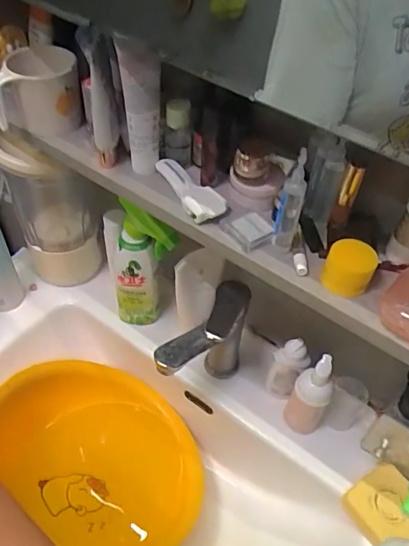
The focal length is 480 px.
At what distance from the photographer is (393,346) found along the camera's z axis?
393 mm

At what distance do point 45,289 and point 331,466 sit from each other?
0.514m

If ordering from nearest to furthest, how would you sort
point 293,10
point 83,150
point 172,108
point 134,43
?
point 134,43 → point 172,108 → point 83,150 → point 293,10

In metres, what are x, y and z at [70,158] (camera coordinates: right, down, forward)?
(-0.146, -0.124, 0.523)

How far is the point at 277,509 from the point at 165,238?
427 mm

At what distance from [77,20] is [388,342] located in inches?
14.45

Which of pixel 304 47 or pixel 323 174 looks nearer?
pixel 323 174

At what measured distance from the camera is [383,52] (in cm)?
61.9

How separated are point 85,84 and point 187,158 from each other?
0.410 feet

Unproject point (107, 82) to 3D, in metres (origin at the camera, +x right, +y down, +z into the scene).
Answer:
(-0.091, -0.177, 0.453)

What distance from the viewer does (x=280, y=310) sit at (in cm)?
71.9

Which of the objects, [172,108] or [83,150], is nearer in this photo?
[172,108]

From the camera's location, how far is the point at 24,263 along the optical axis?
0.806 meters

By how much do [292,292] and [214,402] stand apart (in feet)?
1.040

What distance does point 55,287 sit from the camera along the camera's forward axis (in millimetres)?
791

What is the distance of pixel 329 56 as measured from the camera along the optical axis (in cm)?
62.5

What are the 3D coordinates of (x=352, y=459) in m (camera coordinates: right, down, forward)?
(0.201, 0.254, 0.642)

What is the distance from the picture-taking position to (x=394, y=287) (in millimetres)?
408

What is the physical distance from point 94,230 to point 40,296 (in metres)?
0.140

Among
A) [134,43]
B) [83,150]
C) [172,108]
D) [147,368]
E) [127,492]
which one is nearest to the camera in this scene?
[134,43]

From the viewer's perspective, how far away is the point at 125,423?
74.8 centimetres

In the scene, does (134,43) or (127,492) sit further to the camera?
(127,492)

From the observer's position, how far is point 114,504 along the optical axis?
0.694 m
